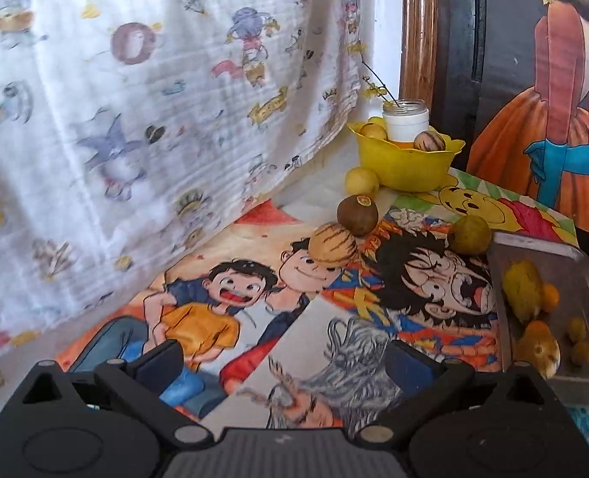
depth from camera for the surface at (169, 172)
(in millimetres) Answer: 243
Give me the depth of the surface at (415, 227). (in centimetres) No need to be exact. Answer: 45
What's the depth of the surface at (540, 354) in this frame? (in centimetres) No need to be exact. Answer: 20
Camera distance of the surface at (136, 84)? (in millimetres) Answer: 190
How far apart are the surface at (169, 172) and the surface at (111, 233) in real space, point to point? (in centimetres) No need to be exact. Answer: 7
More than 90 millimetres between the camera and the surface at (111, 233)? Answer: yep
